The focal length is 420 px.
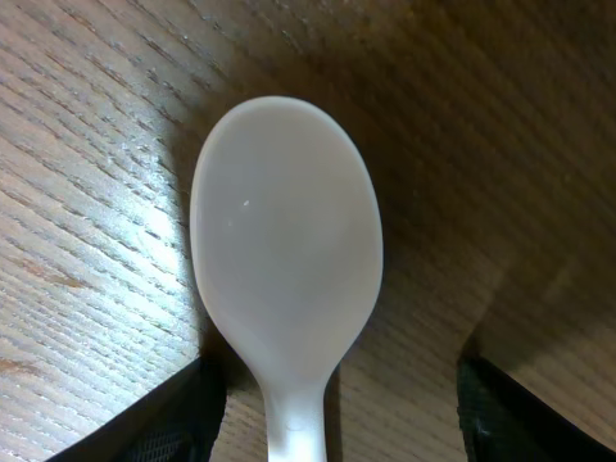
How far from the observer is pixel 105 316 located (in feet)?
0.298

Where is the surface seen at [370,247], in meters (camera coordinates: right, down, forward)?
(0.011, 0.003, 0.073)

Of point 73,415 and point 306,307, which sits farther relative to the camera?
point 73,415

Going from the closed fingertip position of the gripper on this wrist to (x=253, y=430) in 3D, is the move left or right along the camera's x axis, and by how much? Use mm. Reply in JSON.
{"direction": "left", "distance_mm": 19}

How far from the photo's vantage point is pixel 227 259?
7.3 cm

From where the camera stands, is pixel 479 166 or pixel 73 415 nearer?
pixel 479 166

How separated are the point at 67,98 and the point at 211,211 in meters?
0.030

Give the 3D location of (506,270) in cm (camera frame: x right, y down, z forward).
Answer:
(4.0, 0.8, 8.2)

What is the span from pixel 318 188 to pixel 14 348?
0.263 ft

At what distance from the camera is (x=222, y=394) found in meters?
0.101

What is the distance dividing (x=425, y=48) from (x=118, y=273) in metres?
0.071

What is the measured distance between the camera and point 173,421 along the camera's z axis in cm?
7.7

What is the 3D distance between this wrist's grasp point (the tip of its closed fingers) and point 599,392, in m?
0.067

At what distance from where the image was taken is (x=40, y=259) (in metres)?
0.085

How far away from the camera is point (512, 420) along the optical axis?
2.47 inches

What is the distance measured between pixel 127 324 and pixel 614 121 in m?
0.101

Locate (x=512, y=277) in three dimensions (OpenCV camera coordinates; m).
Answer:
(0.042, 0.010, 0.083)

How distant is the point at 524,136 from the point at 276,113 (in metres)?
0.042

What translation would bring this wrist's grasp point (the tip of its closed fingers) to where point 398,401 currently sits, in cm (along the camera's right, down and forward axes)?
(1.7, 0.8, 0.6)

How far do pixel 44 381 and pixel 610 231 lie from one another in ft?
0.421

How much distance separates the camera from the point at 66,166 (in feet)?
0.249

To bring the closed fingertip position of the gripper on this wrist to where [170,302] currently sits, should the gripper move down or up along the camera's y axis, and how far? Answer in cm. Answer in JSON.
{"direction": "up", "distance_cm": 1.9}

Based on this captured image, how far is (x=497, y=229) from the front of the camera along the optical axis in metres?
0.078

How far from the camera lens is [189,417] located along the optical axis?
0.083m
